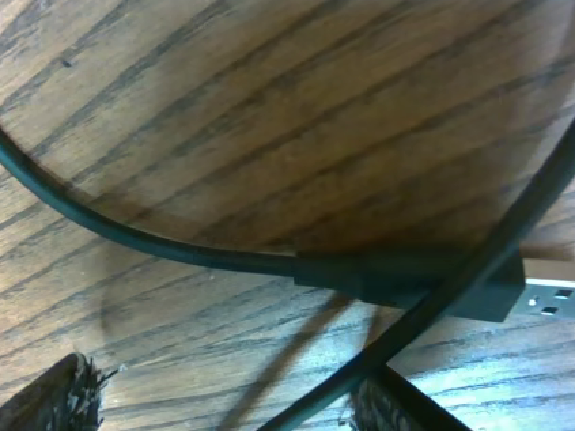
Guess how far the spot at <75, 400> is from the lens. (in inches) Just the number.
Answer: 3.0
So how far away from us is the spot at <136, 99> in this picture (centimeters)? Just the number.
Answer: 8.1
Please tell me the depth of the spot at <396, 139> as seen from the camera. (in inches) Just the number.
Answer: 3.1
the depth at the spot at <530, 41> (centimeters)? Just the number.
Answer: 7.3
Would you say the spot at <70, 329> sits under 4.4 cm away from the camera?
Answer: no
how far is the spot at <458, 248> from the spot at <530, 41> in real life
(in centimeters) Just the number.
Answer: 3.6
